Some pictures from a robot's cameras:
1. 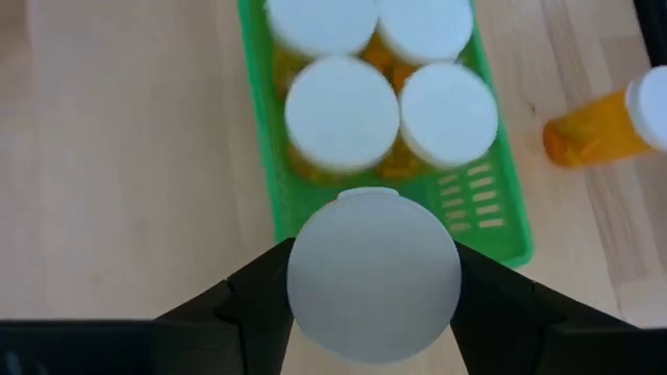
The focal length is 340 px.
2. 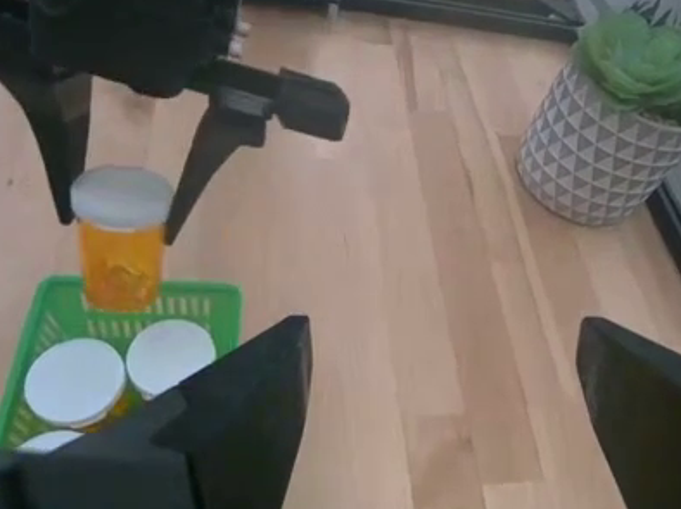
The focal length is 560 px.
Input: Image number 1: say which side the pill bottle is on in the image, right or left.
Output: right
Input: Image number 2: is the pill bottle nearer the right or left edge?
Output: left
